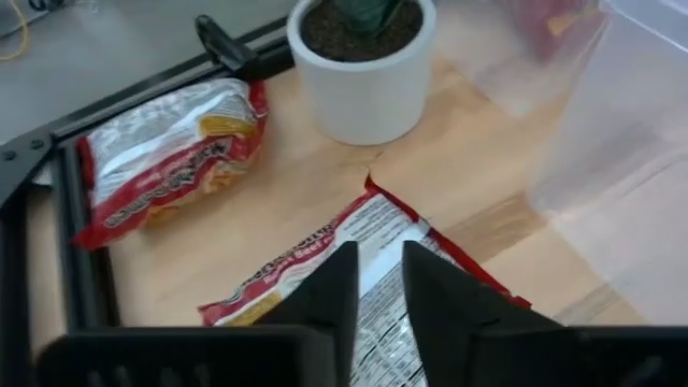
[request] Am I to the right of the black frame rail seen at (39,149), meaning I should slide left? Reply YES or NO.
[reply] YES
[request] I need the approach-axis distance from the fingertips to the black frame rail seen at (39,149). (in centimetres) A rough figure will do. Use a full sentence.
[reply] In the gripper's forward direction, the gap from the tips to the black frame rail seen at (39,149) measures 18 centimetres.
